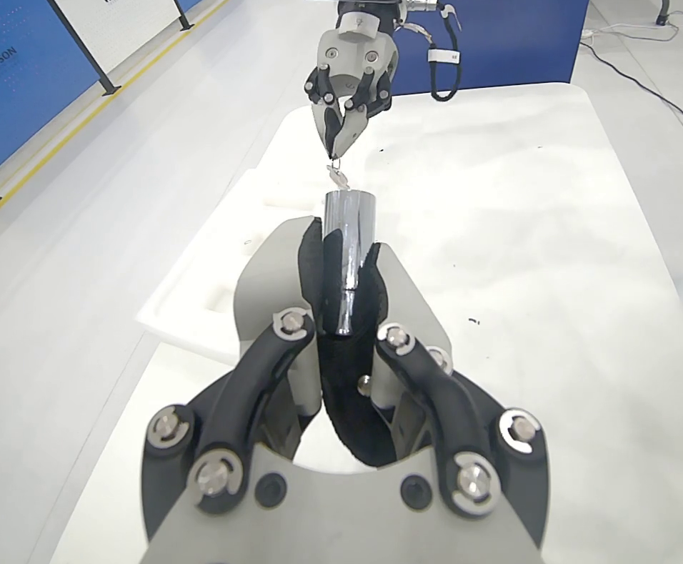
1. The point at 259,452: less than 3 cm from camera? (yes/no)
no
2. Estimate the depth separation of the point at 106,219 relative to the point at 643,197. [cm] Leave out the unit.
62.5
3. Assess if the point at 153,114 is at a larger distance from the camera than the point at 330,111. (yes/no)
yes
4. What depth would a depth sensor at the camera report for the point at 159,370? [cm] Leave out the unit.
42.1
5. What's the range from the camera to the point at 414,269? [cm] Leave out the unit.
43.3
